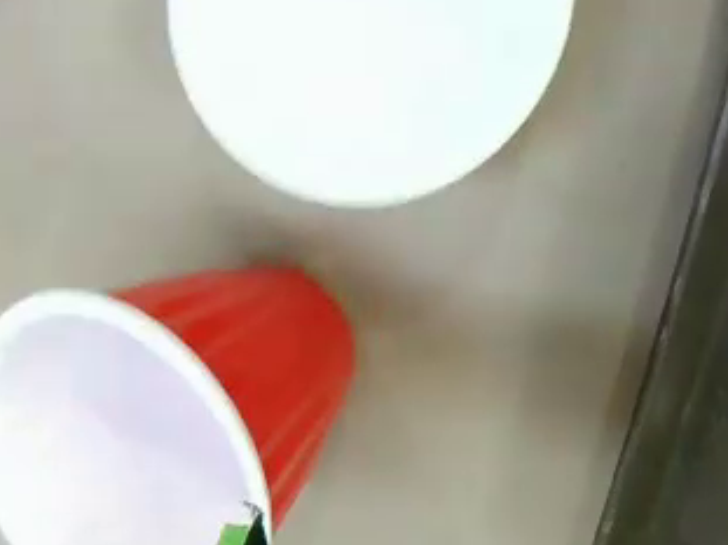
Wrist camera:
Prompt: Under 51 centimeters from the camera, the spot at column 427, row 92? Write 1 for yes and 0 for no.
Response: 1

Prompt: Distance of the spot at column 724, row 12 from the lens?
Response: 22.6 centimeters.

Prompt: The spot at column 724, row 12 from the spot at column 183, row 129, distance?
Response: 18.7 centimeters.

